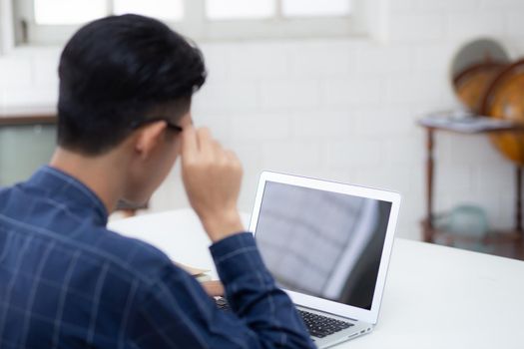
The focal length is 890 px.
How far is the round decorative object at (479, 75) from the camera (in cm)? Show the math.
Opposite edges: (496, 41), (456, 97)
Actual size ≈ 28.0 cm
Size in pixels = √((496 − 456)² + (97 − 41)²) = 69 px
Depth = focal length × actual size / size in pixels = 890 × 28.0 / 69 = 361.2 cm
